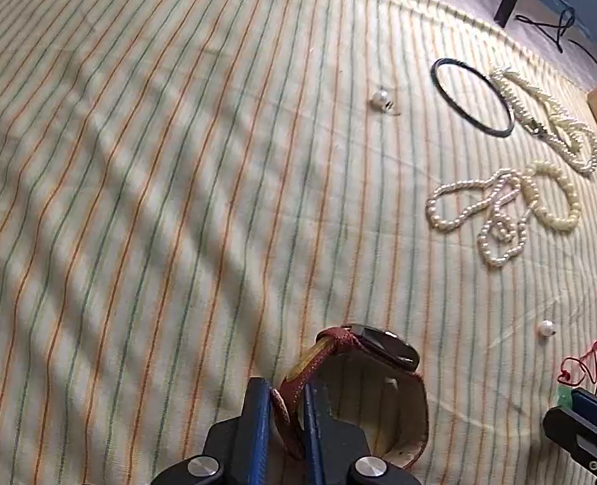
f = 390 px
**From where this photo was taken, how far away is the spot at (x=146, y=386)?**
~0.121 m.

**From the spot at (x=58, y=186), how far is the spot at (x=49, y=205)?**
~0.009 m.

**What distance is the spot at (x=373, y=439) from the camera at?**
~0.137 m.

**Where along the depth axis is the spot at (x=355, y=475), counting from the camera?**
~0.068 m.

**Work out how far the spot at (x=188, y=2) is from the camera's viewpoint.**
~0.197 m.

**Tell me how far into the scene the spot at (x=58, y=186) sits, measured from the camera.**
~0.135 m.

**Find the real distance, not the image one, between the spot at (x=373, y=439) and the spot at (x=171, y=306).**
~0.093 m.

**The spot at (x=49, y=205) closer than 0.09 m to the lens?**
Nope.

